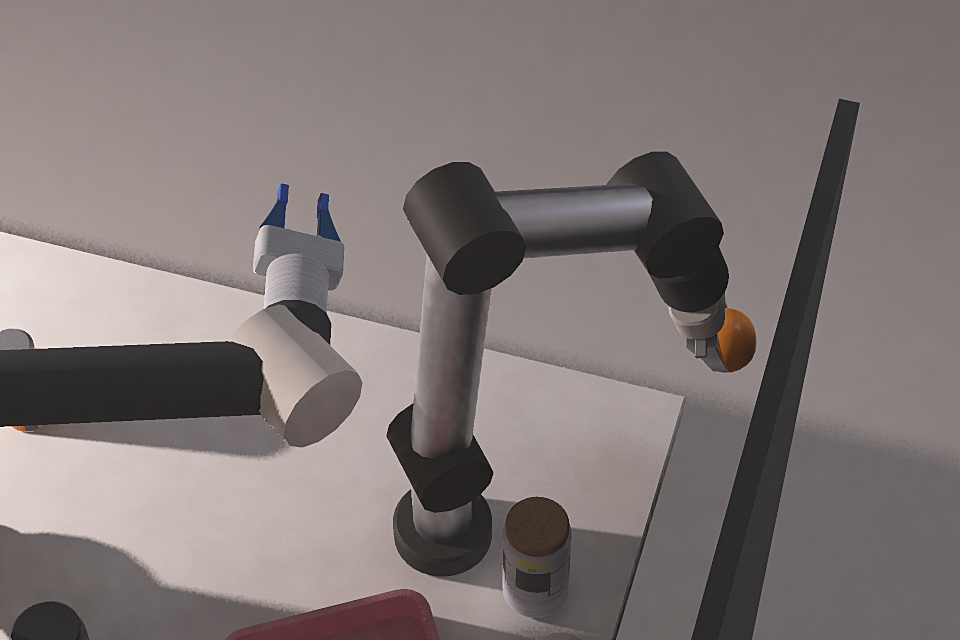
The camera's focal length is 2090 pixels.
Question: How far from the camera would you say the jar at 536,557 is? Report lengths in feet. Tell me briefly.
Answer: Somewhere near 7.0 ft.

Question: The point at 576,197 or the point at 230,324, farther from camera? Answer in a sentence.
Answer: The point at 230,324 is the more distant one.

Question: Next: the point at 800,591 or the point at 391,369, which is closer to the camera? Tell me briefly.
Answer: Looks like the point at 391,369.

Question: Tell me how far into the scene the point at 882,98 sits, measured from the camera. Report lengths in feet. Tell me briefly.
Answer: Depth: 12.7 ft.

